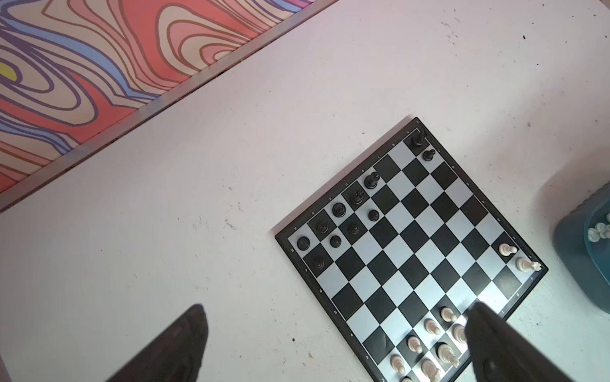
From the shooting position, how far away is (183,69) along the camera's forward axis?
455 mm

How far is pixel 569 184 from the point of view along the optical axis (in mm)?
391

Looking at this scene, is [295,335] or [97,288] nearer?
[295,335]

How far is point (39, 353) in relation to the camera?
1.310 feet

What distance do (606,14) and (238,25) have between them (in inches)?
27.77

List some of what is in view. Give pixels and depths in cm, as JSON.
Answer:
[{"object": "board", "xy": [405, 262], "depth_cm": 37.2}]

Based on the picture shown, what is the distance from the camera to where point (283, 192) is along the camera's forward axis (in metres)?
0.41

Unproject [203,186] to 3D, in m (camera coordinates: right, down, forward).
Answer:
(-0.150, -0.009, 0.424)

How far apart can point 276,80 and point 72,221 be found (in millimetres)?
353

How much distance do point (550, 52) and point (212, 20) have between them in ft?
1.96

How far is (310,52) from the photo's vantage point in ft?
1.49

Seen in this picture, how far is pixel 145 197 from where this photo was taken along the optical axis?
42.6 cm

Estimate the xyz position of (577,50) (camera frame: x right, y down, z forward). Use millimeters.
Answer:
(510, -245, 429)

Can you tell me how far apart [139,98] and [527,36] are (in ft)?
2.27

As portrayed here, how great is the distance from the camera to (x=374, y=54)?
0.45 metres

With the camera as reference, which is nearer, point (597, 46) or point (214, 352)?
point (214, 352)

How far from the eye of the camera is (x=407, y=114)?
426mm

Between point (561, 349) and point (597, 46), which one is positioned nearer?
point (561, 349)
